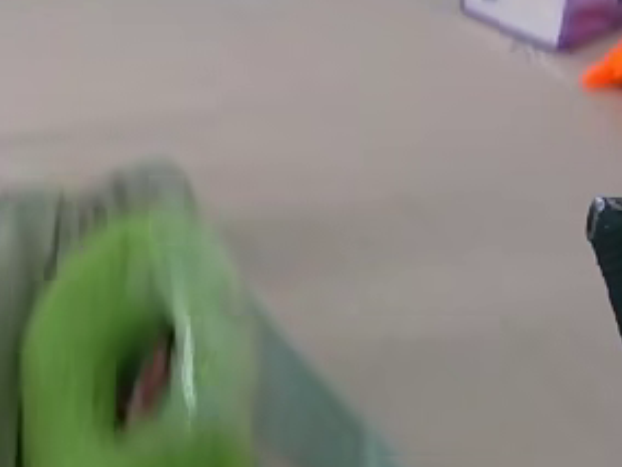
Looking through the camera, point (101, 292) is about 7.1 in away.
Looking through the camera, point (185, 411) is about 6.2 in away.
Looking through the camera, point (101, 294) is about 7.1 in away.
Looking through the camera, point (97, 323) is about 6.9 in away.
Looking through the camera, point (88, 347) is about 6.8 in away.
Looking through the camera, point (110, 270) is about 7.2 in away.
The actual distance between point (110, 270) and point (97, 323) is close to 0.5 in.
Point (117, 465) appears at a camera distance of 6.0 in.
